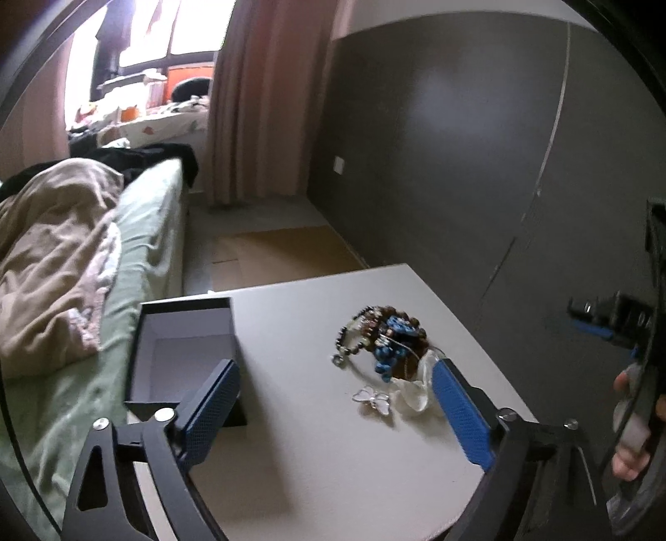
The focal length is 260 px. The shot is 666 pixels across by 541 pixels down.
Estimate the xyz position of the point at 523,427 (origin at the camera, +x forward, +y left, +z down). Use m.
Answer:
(0.055, -0.058, 0.043)

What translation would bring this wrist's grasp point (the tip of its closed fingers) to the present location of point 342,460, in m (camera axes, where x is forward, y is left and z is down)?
(0.062, -0.007, 0.117)

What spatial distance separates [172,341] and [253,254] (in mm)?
947

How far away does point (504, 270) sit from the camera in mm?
577

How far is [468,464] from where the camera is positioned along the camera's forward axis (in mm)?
191

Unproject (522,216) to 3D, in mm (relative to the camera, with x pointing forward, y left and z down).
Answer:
(499, -469, -184)

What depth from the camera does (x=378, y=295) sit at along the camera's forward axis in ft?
1.216

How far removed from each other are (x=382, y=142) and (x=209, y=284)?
91.7 cm

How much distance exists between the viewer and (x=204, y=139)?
117.3cm

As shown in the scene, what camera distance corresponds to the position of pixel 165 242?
0.579m

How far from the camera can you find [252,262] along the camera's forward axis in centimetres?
109.9

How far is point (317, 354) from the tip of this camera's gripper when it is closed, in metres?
0.156

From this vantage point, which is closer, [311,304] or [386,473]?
[386,473]

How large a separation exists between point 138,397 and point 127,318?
168 millimetres

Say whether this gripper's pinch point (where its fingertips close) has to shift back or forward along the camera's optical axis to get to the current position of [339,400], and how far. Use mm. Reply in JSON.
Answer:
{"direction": "forward", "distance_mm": 110}

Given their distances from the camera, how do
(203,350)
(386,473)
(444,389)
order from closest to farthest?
(444,389), (386,473), (203,350)

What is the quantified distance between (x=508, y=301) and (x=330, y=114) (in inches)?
52.25

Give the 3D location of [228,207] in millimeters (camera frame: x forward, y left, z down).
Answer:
(1467, 675, -520)

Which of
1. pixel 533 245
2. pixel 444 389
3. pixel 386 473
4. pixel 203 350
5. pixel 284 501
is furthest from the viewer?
pixel 533 245

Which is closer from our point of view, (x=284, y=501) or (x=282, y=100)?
(x=284, y=501)

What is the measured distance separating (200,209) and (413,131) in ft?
4.259

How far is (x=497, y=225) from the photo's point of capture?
57.2 cm

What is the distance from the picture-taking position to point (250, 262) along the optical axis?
1102mm

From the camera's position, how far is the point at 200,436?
65 mm

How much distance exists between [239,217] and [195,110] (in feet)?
2.466

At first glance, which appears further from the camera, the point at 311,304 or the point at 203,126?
the point at 203,126

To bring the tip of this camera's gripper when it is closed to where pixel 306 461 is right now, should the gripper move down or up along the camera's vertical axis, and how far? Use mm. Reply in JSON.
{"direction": "down", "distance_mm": 115}
